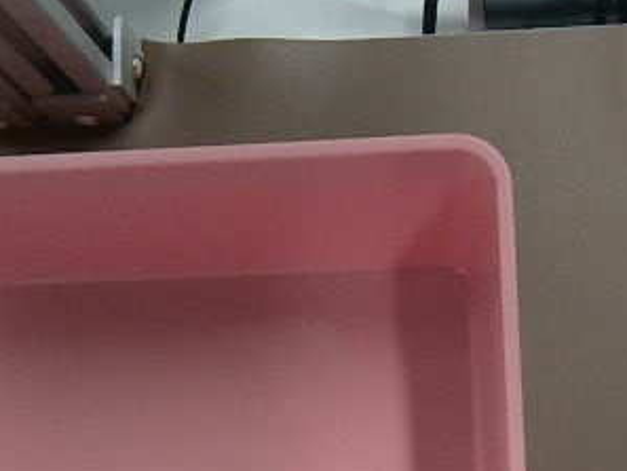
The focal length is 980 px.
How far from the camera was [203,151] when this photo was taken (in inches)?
10.35

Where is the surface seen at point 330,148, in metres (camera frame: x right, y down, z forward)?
(0.005, -0.022, 0.257)

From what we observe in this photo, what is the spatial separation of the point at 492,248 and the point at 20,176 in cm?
12.7

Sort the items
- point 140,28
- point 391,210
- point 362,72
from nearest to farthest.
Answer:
point 391,210
point 362,72
point 140,28

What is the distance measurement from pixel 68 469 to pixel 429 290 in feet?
0.463

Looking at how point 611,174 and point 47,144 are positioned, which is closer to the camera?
point 611,174

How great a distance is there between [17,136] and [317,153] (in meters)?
0.168

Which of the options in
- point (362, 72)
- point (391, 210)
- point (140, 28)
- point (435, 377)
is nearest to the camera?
point (391, 210)

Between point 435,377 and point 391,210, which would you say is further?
point 435,377

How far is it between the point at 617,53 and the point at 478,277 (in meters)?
0.106

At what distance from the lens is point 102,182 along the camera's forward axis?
27.5 centimetres

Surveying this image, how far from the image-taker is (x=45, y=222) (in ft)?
1.007

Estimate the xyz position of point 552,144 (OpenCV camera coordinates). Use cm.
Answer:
(8.7, -3.3, 35.4)

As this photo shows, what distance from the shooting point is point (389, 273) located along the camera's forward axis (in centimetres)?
34.9

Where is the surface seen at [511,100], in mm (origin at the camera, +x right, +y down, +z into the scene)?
(73, -50, 361)

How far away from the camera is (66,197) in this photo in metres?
0.287

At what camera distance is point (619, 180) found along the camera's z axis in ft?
1.136

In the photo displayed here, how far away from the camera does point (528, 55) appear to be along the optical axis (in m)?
0.364

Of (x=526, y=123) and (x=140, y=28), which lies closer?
(x=526, y=123)

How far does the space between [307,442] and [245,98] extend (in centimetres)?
13.0

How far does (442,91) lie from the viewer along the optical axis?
1.200ft

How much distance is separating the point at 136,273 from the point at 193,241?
1.70 inches

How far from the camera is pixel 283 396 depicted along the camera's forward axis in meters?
0.344
